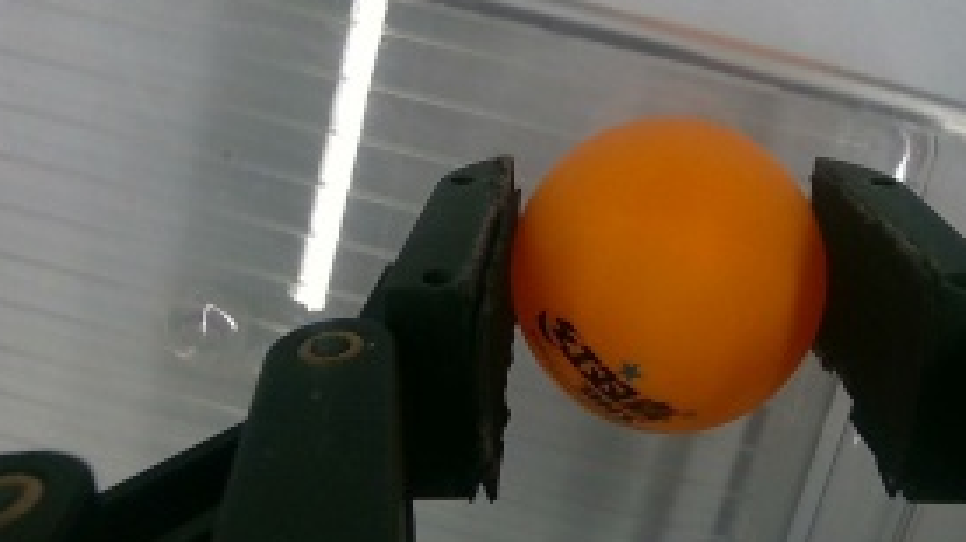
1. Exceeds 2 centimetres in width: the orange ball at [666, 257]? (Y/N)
Y
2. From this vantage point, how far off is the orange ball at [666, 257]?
I'd say 7.6 centimetres.
